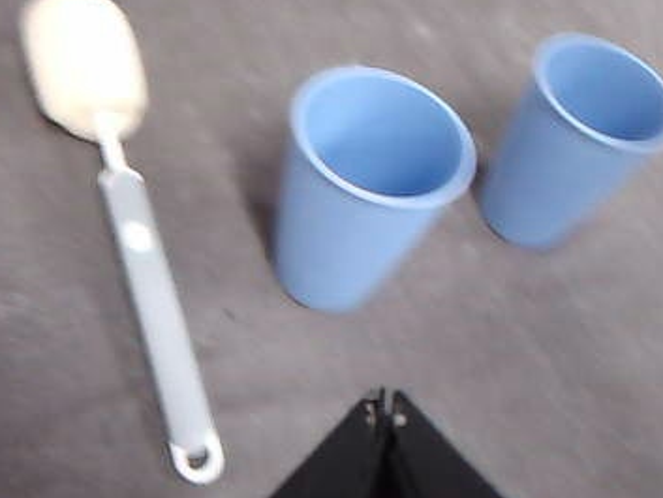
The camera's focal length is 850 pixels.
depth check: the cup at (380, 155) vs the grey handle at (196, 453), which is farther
The cup
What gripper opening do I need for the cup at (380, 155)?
7.7 cm
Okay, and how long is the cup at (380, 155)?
11.7 cm
